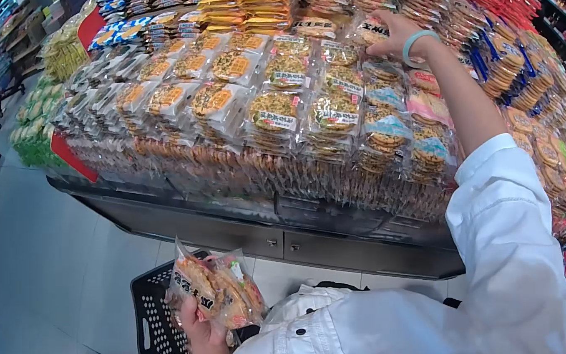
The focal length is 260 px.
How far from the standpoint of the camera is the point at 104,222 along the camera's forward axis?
133.2 centimetres

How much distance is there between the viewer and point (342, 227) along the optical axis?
0.729m

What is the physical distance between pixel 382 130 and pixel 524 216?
9.86 inches

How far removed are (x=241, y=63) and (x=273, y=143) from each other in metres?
0.161

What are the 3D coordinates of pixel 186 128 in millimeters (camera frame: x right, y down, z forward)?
(-174, -91, 441)

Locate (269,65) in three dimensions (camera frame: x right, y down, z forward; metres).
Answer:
(-0.027, -0.199, 0.429)

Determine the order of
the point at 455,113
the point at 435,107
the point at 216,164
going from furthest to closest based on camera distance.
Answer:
the point at 216,164, the point at 435,107, the point at 455,113

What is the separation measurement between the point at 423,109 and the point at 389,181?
156 millimetres

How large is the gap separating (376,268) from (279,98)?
1132mm

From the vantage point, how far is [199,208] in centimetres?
82.7

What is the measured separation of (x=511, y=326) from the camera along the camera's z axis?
0.363 ft

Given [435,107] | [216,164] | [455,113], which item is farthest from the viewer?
[216,164]

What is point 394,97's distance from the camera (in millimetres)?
419

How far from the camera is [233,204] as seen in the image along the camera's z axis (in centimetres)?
74.1

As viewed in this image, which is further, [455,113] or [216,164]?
[216,164]

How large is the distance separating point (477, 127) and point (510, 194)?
0.330 feet

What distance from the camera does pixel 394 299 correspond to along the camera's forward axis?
230 millimetres

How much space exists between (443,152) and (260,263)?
1.243m

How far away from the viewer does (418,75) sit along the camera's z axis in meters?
0.443

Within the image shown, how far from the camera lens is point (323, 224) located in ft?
2.412

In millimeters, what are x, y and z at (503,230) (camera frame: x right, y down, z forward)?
(204, 41, 172)
